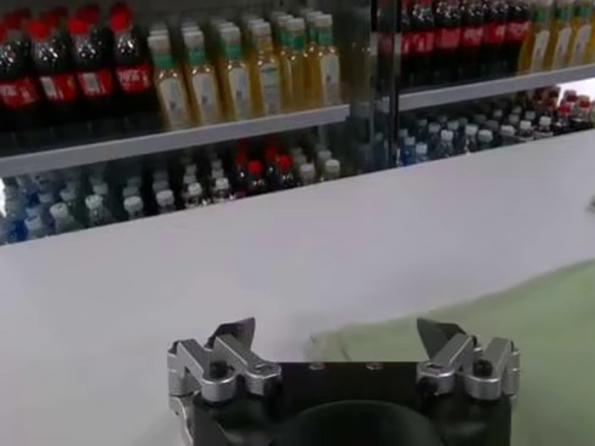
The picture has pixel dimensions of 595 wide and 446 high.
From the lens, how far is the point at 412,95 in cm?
100.0

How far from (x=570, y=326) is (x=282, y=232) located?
23.9 centimetres

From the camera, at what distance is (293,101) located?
0.957 m

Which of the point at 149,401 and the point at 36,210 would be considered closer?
the point at 149,401

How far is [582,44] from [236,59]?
38.40 inches

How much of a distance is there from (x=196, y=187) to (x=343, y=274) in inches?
28.26

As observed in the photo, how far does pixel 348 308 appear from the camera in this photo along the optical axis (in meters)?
0.286

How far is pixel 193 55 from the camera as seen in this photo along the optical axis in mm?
851

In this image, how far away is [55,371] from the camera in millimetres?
257

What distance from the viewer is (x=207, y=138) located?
0.912 m

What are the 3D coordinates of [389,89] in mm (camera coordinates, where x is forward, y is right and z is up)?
(888, 206, 298)

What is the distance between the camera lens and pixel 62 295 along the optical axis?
12.66 inches

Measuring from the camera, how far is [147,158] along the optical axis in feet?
3.591

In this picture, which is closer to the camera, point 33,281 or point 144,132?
point 33,281

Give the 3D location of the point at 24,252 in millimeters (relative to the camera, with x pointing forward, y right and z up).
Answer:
(379, -253, -28)

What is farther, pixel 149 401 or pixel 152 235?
pixel 152 235

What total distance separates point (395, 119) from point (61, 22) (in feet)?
2.426

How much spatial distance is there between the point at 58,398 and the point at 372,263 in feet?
0.766

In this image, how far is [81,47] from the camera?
792mm

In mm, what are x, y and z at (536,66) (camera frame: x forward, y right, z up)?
(1094, 670, 439)

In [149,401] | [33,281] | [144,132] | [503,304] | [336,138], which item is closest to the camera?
[149,401]

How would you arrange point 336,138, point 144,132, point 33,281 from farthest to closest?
point 336,138 → point 144,132 → point 33,281

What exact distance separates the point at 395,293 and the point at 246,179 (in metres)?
0.758
